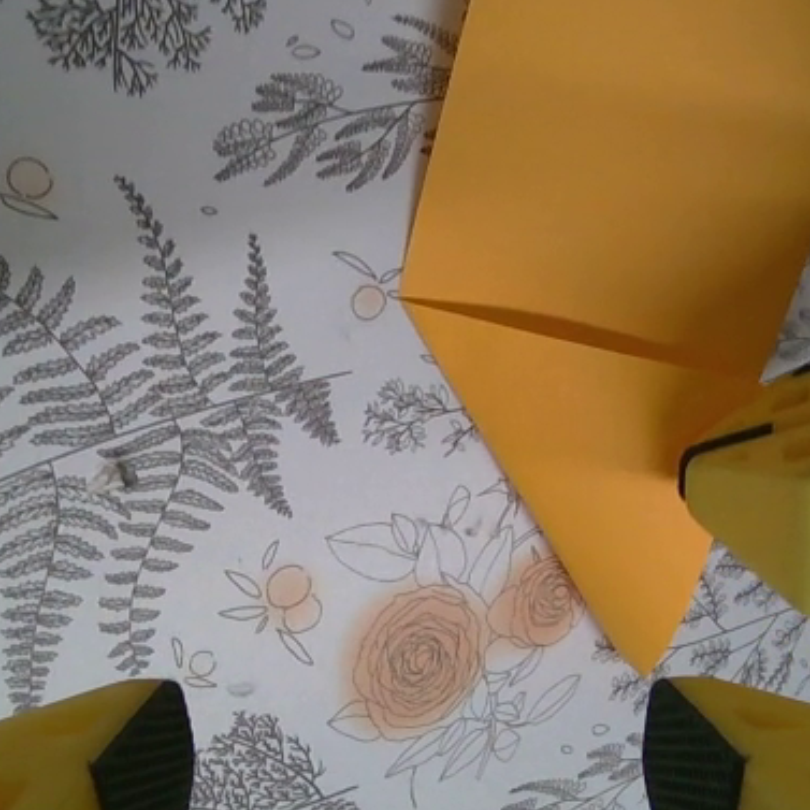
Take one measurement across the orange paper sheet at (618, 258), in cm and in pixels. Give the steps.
True size ≈ 9.1 cm
Endpoints: (424, 188), (780, 316)
Apparent size = √((780 − 424)² + (316 − 188)²) = 378 px
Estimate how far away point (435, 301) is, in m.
0.195
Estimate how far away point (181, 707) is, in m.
0.090
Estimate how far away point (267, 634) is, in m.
0.189
